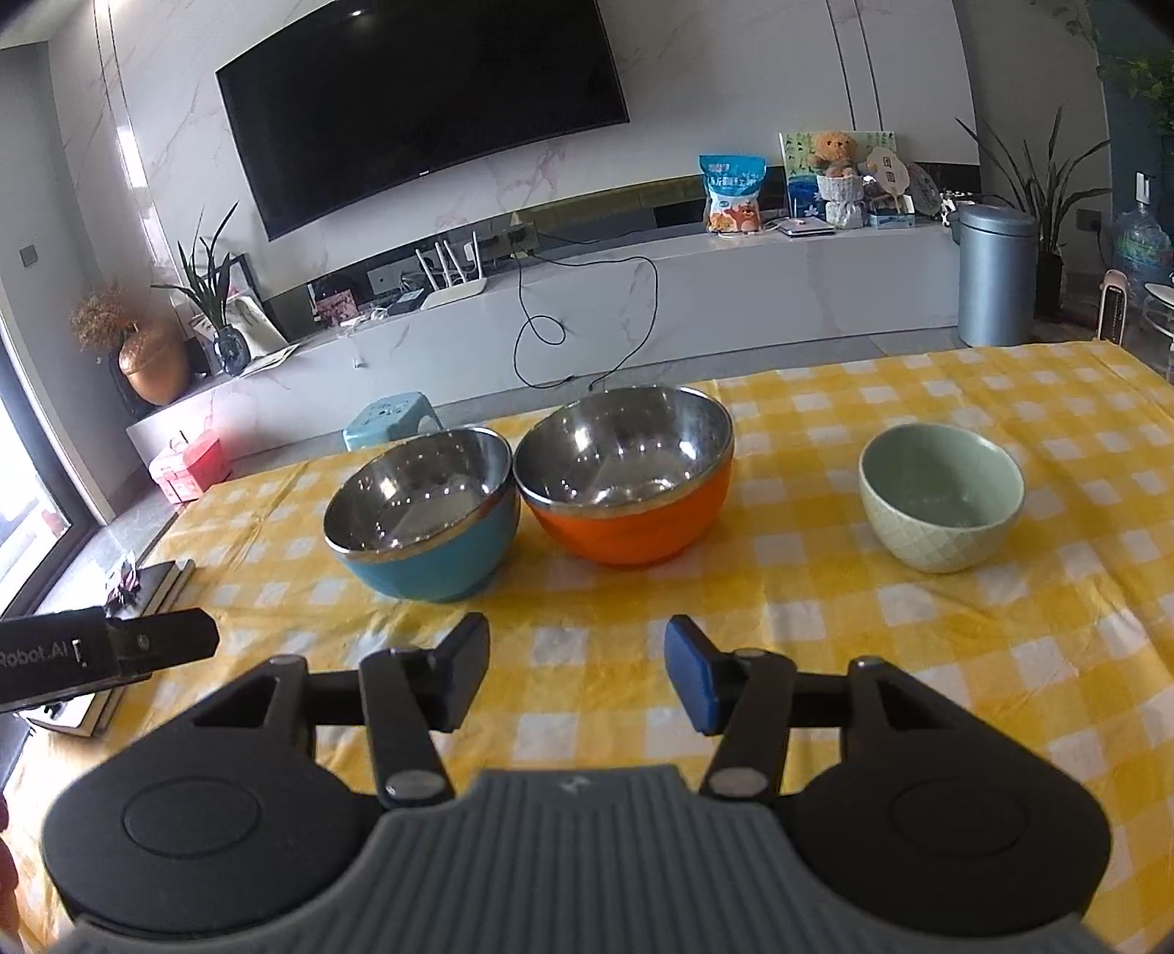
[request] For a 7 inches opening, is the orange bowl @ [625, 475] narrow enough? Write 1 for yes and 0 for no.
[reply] 1
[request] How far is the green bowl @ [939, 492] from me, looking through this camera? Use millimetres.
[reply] Approximately 284 millimetres.
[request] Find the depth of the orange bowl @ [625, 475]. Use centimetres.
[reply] Approximately 34.8 centimetres.
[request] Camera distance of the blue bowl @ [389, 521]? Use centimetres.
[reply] Approximately 36.0 centimetres.
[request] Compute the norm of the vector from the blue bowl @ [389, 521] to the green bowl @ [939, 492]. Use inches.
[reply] Approximately 14.1 inches.
